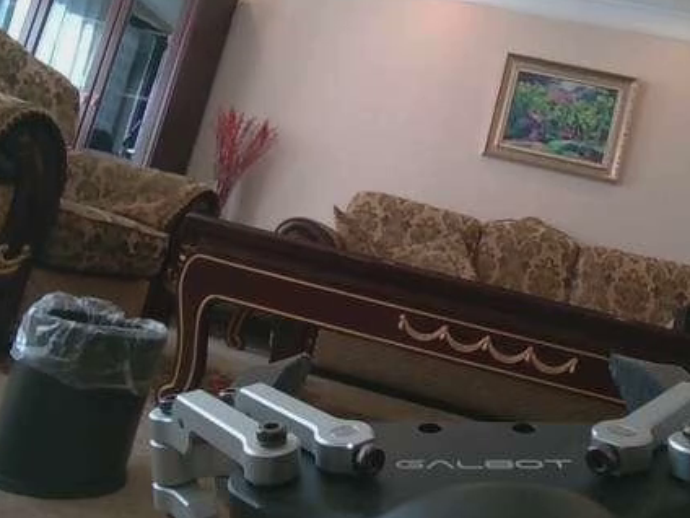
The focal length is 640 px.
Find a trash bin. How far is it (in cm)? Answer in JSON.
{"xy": [67, 421], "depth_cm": 99.0}
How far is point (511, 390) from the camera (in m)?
2.593
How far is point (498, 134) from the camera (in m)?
3.839
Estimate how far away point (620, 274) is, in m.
3.327
